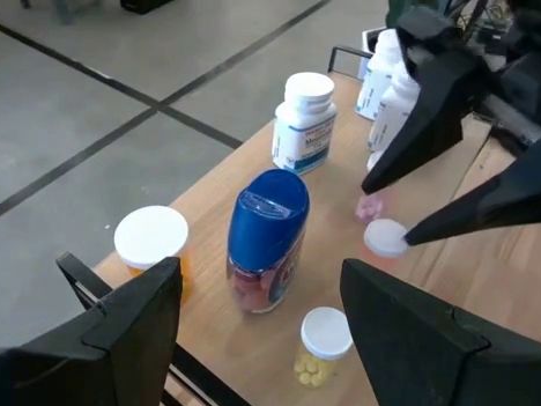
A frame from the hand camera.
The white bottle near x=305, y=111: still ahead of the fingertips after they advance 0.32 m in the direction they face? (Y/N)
N.
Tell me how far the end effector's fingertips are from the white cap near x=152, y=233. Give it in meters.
0.135 m.
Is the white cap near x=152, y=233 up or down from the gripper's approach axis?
Down.
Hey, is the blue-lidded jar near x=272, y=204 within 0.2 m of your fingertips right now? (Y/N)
Y.
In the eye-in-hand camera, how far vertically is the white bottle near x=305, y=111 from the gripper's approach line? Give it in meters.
Up 0.027 m.
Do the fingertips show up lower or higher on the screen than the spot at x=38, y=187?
Lower.
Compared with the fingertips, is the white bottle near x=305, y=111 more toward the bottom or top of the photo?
Top.
